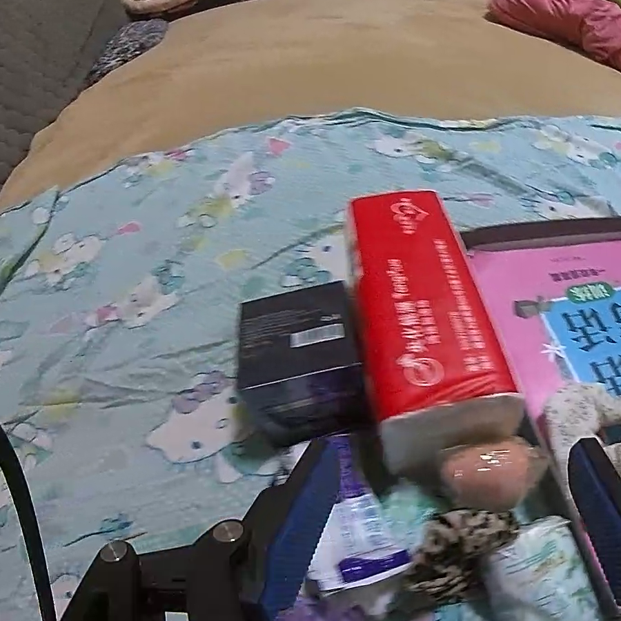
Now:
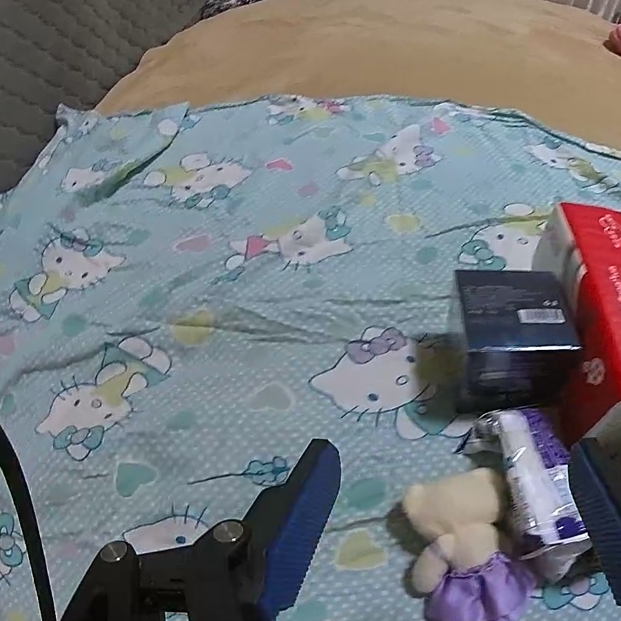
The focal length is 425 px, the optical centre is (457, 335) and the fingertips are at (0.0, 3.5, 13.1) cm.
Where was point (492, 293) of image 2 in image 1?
[270, 321]
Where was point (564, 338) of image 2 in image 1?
[342, 355]
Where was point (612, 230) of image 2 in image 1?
[405, 216]
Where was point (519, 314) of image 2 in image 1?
[293, 339]
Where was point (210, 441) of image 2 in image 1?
[75, 506]
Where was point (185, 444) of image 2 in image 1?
[59, 512]
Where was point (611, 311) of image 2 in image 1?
[381, 314]
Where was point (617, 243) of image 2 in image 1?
[409, 229]
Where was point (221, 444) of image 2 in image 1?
[83, 508]
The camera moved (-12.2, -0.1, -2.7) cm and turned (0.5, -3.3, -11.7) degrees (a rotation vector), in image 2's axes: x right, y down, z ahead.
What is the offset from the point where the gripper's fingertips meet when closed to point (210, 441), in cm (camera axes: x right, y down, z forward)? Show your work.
Same point in image 1: (75, 506)
Lens distortion: too large to triangulate
Estimated depth ≈ 23.0 cm
Right of the camera ≈ -15.6 cm
Down from the camera ≈ 6.7 cm
Offset = (right, down, depth) − fingertips = (-15.6, 6.7, 23.0) − (0.0, 3.5, 13.1) = (-15.6, 3.2, 9.9) cm
Is that point where the fingertips would close? no
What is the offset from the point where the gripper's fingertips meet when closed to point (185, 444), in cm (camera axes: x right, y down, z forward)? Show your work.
Same point in image 1: (59, 512)
Lens distortion: too large to triangulate
Estimated depth ≈ 22.3 cm
Right of the camera ≈ -17.3 cm
Down from the camera ≈ 6.9 cm
Offset = (right, down, depth) − fingertips = (-17.3, 6.9, 22.3) − (0.0, 3.5, 13.1) = (-17.3, 3.4, 9.2) cm
Is that point where the fingertips would close? no
